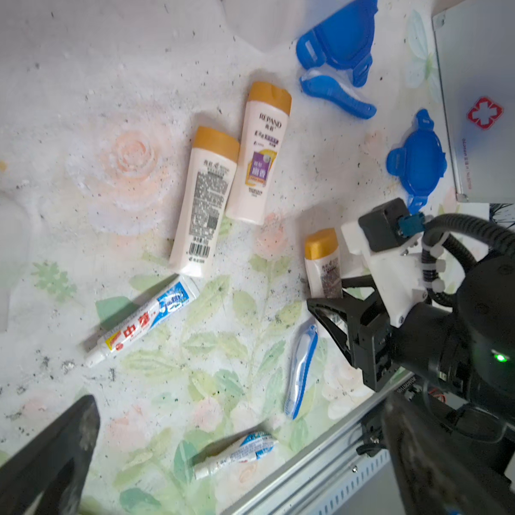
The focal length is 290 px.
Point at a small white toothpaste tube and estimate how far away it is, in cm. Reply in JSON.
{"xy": [255, 446], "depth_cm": 32.6}
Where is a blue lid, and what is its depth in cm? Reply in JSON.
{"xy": [337, 41], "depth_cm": 30.3}
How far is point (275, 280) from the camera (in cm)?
32.1
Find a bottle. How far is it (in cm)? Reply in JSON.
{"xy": [269, 101], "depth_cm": 26.1}
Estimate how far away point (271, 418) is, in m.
0.349
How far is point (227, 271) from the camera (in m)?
0.293
